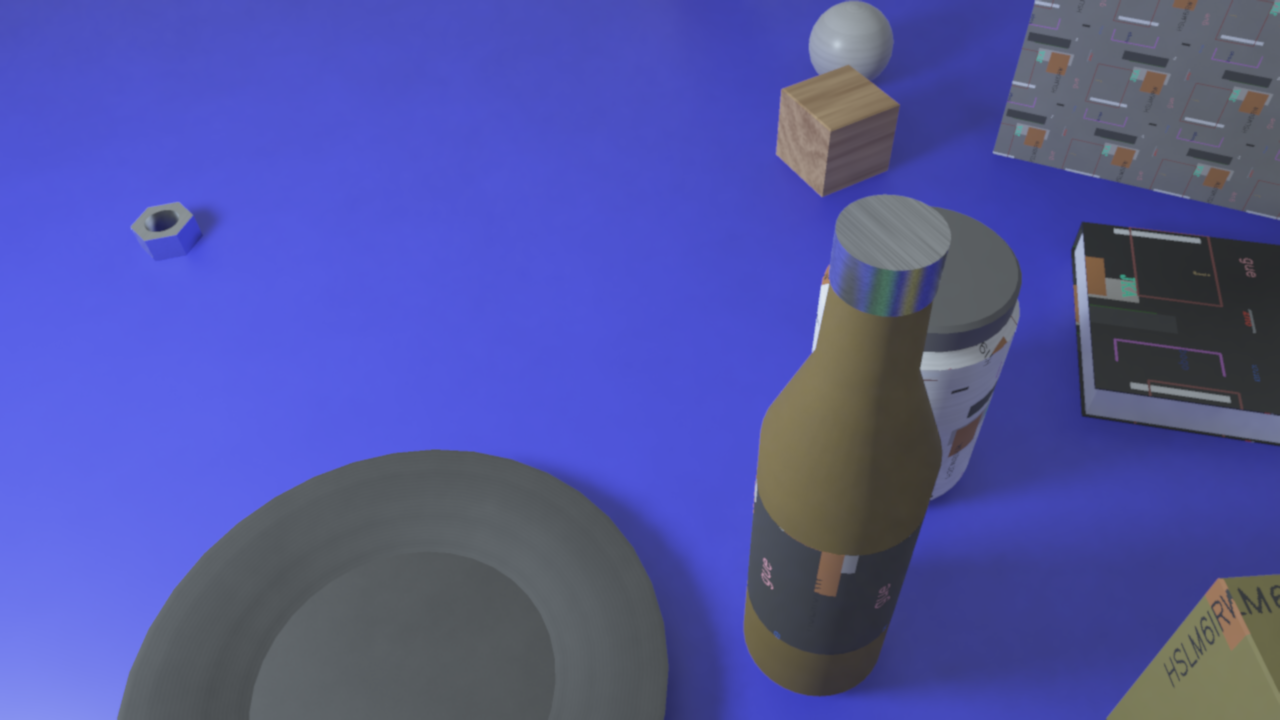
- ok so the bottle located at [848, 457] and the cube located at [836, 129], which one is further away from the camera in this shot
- the cube
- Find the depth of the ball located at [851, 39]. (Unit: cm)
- 66.4 centimeters
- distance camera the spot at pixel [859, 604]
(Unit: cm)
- 36.0 centimeters
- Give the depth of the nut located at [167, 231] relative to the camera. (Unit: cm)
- 60.6 centimeters
